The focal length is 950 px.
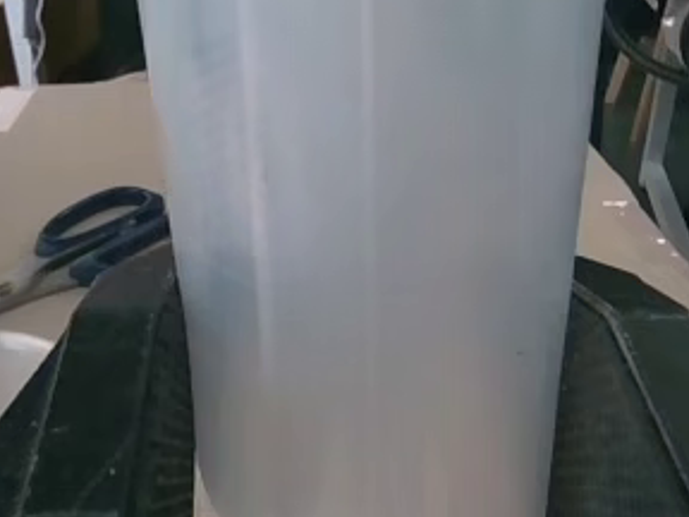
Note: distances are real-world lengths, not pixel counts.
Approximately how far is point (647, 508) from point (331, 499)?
0.027 metres

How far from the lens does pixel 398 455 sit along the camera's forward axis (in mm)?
81

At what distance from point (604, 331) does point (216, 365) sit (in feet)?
0.107

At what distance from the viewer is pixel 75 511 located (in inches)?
2.40

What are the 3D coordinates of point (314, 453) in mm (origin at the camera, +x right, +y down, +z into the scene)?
(-3, 17, 81)

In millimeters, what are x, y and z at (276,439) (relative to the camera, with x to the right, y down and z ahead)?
(-6, 16, 82)

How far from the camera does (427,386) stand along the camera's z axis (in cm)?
7.9

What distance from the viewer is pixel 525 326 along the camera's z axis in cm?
7.9

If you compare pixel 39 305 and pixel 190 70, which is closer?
pixel 190 70

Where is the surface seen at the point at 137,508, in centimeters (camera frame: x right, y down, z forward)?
(-1.4, 1.6, 6.2)

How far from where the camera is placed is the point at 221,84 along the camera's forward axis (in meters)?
0.070

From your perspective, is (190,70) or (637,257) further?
(637,257)

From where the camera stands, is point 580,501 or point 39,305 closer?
point 580,501

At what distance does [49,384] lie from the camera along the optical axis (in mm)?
72

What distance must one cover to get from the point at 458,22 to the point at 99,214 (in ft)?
1.343

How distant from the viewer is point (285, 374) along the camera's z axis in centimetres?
7.9

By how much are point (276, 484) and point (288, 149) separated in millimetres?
31

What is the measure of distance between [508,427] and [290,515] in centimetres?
2.1

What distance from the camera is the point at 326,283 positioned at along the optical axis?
0.074 m

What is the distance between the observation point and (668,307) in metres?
0.083
